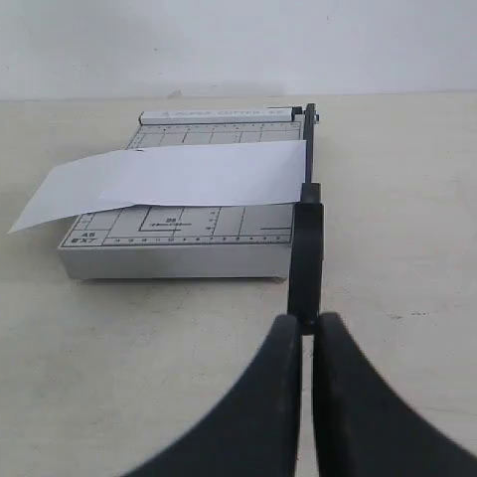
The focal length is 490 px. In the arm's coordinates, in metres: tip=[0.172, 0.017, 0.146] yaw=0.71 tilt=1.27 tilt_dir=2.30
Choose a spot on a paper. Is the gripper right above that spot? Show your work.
Paper: at (172, 177)
Where the gripper would land: below the picture
Offset right in the picture ≈ -0.126 m
Offset up in the picture ≈ 0.294 m
Picture right, in the arm's axes = (cos(yaw), sin(yaw)) = (cos(0.71), sin(0.71)) = (0.758, 0.652)
Picture up, in the arm's axes = (-sin(yaw), cos(yaw)) = (-0.652, 0.758)
Move = offset right × picture right + offset up × picture up = -0.126 × (0.758, 0.652) + 0.294 × (-0.652, 0.758) = (-0.287, 0.141) m
New position = tip + move = (0.172, 0.017) + (-0.287, 0.141) = (-0.115, 0.158) m
Length of the move = √((-0.287)² + 0.141²) = 0.320 m
Lined up (within 0.02 m)? 0.320 ≥ 0.02, so no
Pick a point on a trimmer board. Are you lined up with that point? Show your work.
Trimmer board: at (172, 260)
Where the gripper would land: below the picture
Offset right in the picture ≈ -0.108 m
Offset up in the picture ≈ 0.198 m
Picture right, in the arm's axes = (cos(yaw), sin(yaw)) = (cos(0.71), sin(0.71)) = (0.758, 0.652)
Picture up, in the arm's axes = (-sin(yaw), cos(yaw)) = (-0.652, 0.758)
Move = offset right × picture right + offset up × picture up = -0.108 × (0.758, 0.652) + 0.198 × (-0.652, 0.758) = (-0.211, 0.080) m
New position = tip + move = (0.172, 0.017) + (-0.211, 0.080) = (-0.039, 0.097) m
Length of the move = √((-0.211)² + 0.080²) = 0.226 m
Lined up (within 0.02 m)? 0.226 ≥ 0.02, so no
